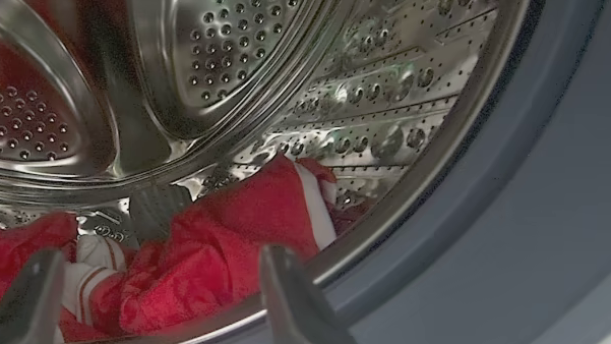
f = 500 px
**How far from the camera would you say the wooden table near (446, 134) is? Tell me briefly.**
I don't see the wooden table anywhere in the frame.

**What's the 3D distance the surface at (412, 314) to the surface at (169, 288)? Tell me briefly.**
I get 142 mm.

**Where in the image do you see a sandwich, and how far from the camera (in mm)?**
I don't see a sandwich.

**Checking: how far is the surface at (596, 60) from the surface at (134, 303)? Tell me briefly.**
About 240 mm apart.

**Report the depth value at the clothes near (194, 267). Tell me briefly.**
307 mm or so.

